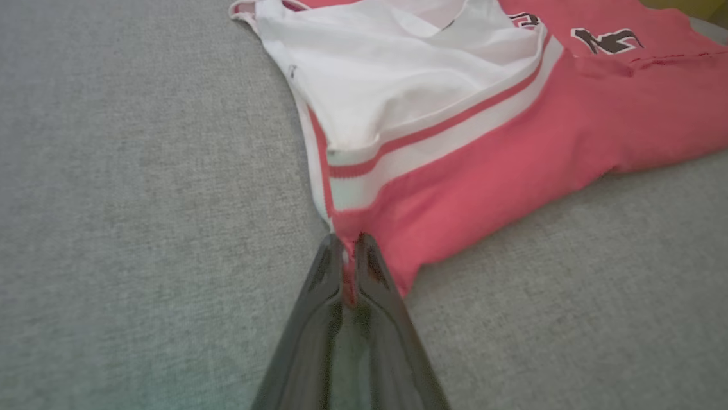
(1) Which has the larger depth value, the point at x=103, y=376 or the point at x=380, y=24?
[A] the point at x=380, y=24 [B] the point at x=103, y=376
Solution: [A]
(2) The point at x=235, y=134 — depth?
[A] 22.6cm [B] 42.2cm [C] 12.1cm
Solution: [C]
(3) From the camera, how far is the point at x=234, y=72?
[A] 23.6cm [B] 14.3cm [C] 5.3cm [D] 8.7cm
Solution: [B]
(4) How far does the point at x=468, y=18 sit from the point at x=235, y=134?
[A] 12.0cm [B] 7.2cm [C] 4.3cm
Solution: [A]
